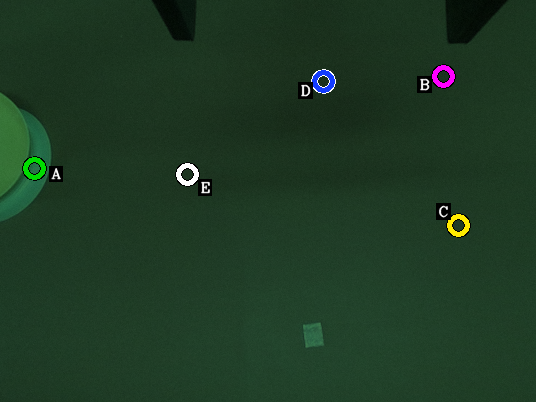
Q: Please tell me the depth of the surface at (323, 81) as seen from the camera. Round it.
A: about 0.61 metres
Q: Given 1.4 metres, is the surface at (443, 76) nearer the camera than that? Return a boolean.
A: true
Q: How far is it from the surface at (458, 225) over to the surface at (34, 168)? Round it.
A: about 0.59 metres
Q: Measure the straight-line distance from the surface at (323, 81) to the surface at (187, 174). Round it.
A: about 0.24 metres
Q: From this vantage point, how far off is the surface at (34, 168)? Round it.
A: about 0.61 metres
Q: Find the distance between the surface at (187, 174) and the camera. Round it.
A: about 0.61 metres
